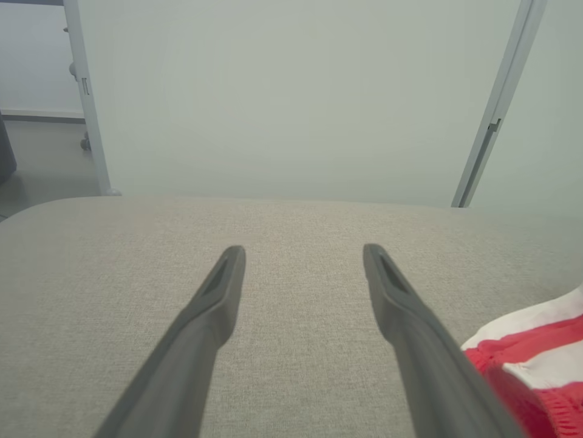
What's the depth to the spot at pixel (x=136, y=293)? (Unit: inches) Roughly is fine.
Around 11 in
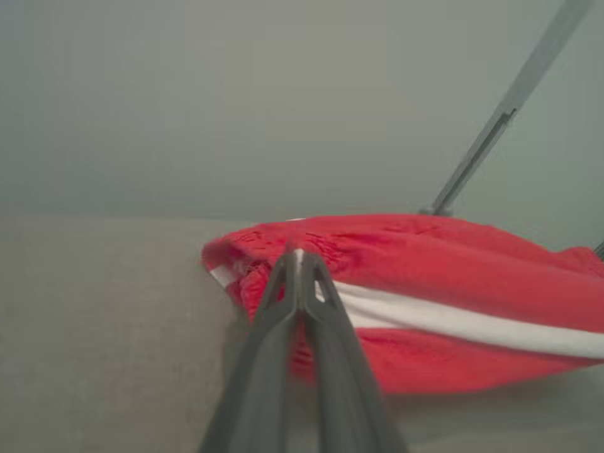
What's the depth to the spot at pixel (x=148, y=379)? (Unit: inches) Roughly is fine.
Around 8 in
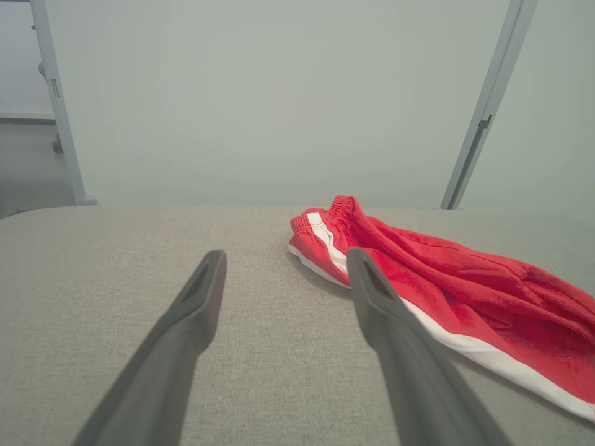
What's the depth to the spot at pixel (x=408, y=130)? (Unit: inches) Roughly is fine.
Around 31 in
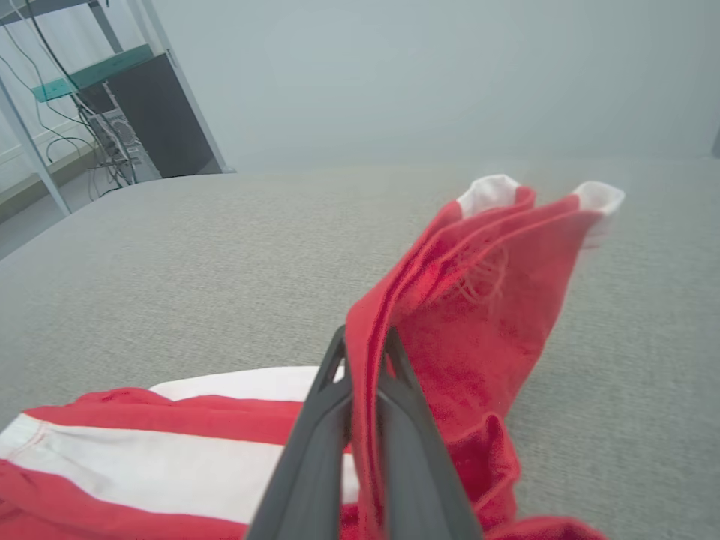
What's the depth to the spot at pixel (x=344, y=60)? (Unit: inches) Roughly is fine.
Around 27 in
